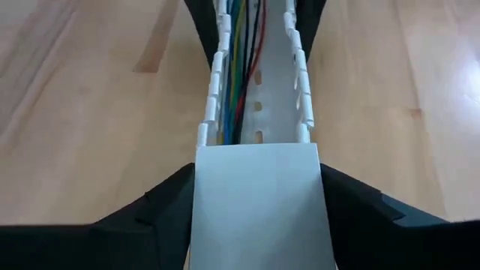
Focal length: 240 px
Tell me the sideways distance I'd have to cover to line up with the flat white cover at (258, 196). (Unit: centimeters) Left 0.3 centimetres
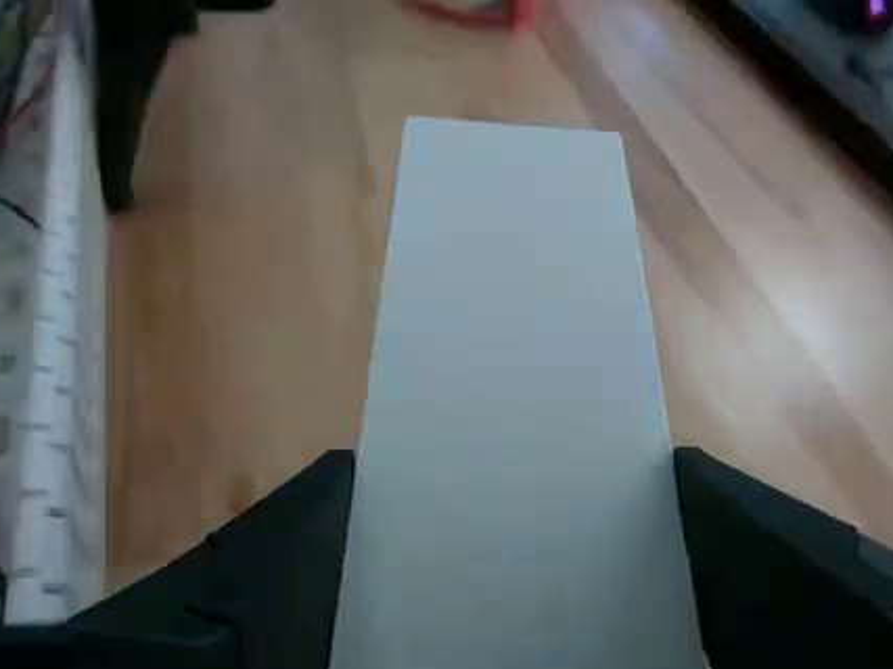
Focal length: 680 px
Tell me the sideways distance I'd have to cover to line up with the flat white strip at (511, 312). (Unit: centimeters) Left 0.4 centimetres
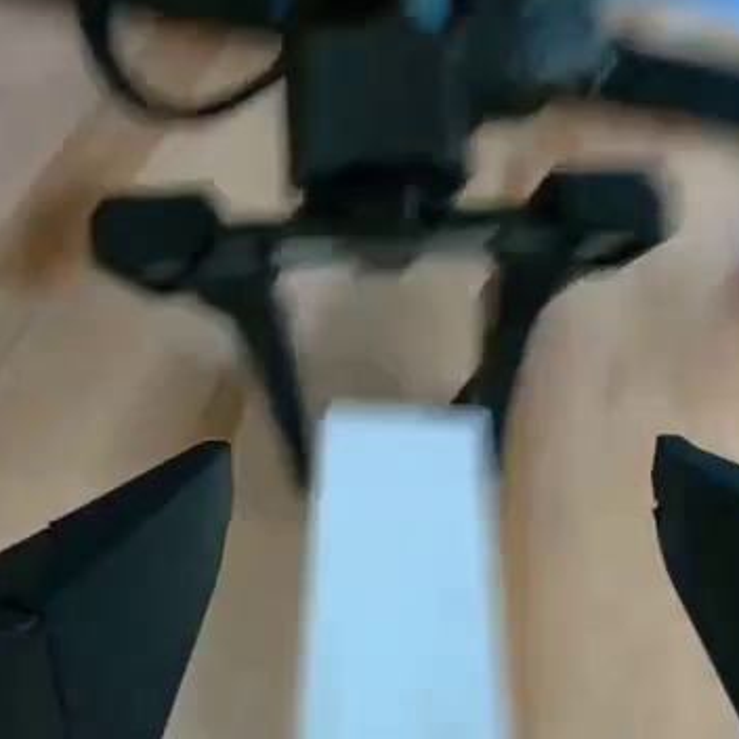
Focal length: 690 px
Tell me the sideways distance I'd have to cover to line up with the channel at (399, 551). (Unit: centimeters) Left 1.0 centimetres
